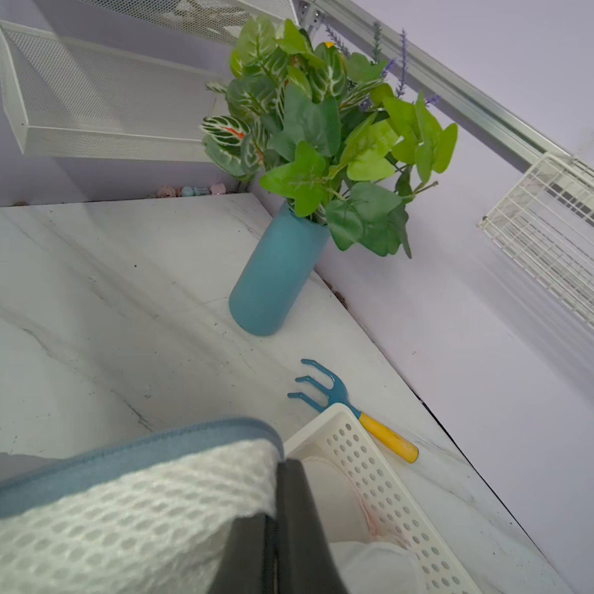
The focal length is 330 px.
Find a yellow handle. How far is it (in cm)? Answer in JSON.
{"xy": [395, 442], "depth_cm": 50.0}
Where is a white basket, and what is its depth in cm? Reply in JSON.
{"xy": [98, 102], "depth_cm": 49.3}
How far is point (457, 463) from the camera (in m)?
0.55
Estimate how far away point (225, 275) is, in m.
0.61
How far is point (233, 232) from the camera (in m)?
0.70
